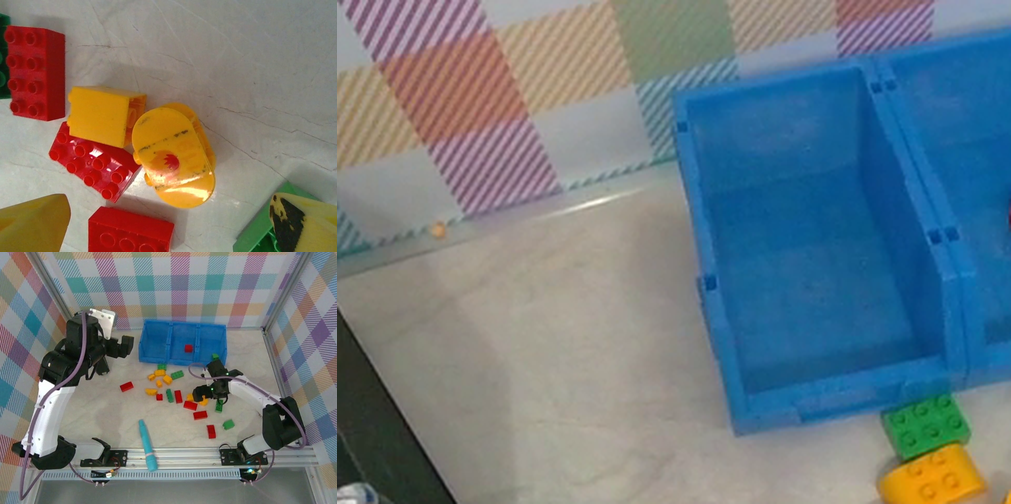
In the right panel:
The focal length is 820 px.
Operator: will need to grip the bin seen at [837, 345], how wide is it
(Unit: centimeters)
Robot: around 14.7 centimeters
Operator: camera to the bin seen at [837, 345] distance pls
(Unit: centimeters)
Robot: around 59.1 centimeters
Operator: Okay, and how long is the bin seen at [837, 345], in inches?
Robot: around 9.6 inches
